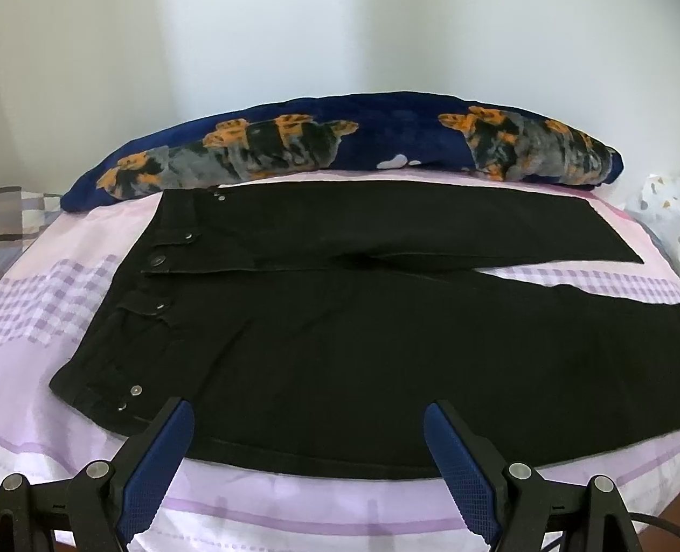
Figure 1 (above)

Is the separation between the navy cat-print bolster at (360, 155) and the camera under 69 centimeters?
yes
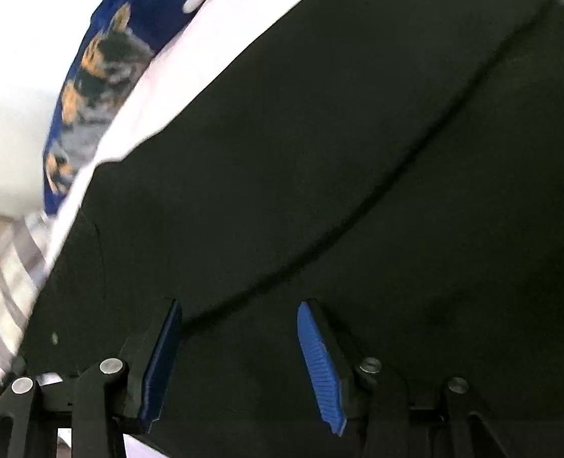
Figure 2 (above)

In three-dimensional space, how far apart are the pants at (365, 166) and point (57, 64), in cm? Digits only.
62.6
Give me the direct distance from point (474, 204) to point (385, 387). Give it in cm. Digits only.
7.1
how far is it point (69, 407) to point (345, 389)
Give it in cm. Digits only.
7.0
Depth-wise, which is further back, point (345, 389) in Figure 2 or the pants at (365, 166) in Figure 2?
pants at (365, 166) in Figure 2
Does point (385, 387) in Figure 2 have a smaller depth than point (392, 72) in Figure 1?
yes
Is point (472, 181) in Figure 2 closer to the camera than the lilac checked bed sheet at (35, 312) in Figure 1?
yes
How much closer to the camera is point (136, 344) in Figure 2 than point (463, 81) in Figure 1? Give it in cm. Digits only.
45.1
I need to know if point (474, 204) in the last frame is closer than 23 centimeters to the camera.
yes
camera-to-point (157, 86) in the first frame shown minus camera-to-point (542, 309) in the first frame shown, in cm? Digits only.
20.6
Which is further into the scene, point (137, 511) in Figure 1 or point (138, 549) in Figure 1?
point (138, 549) in Figure 1
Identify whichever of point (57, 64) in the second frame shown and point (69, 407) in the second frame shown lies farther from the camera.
point (57, 64) in the second frame shown
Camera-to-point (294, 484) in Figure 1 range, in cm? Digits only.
18.2
